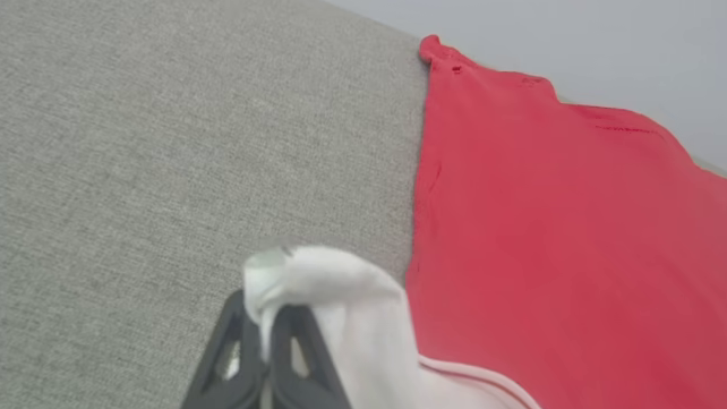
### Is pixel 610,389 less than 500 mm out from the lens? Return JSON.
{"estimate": true}

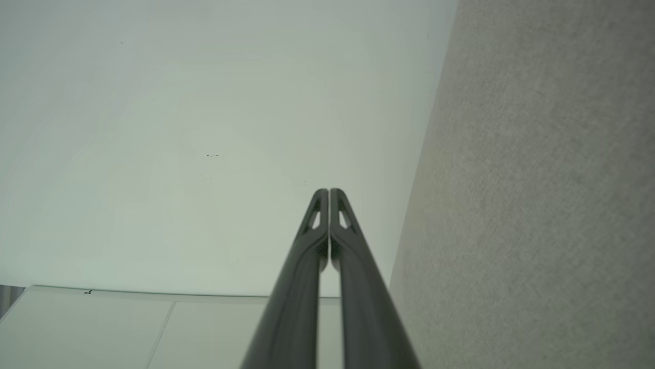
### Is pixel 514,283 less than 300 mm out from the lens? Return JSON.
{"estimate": true}

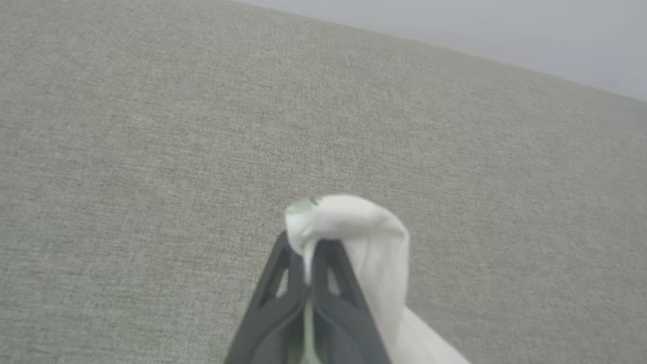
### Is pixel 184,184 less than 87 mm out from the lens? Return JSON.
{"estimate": false}

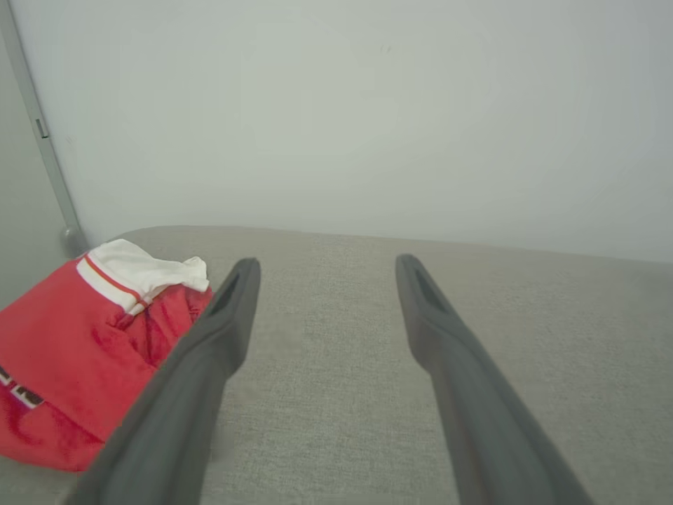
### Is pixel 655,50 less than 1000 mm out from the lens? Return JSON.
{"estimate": true}

